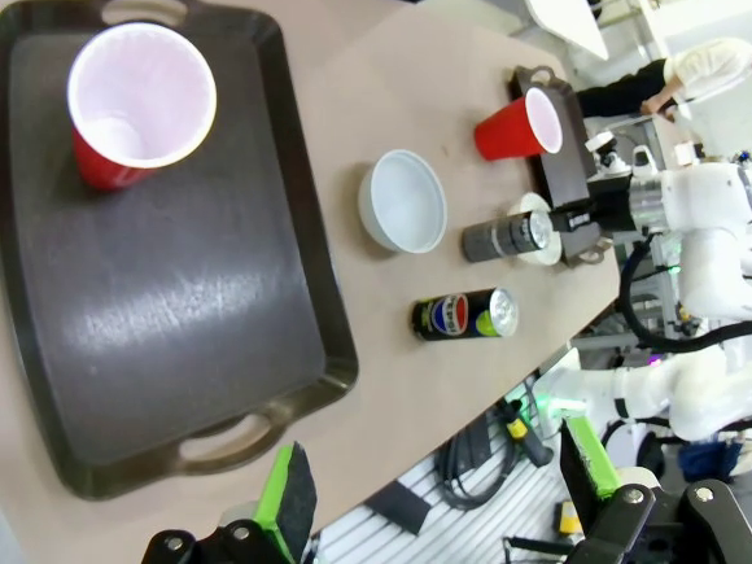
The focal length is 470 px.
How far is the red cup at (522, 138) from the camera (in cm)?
69.2
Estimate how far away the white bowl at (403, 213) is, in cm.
53.2
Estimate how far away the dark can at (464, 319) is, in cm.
50.2
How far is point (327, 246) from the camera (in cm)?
42.9
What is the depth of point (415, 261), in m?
0.56
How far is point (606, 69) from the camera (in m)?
3.07
